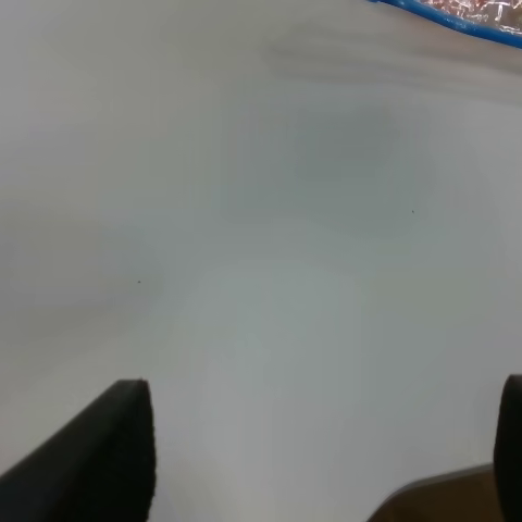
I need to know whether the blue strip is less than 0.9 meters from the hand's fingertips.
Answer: yep
